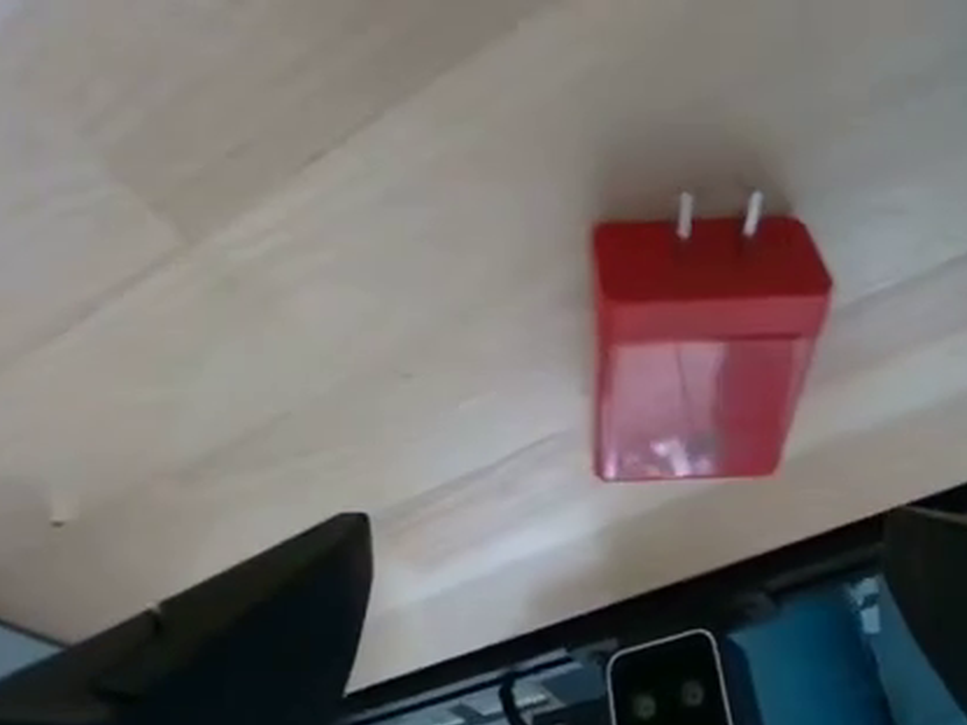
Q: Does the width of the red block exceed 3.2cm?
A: yes
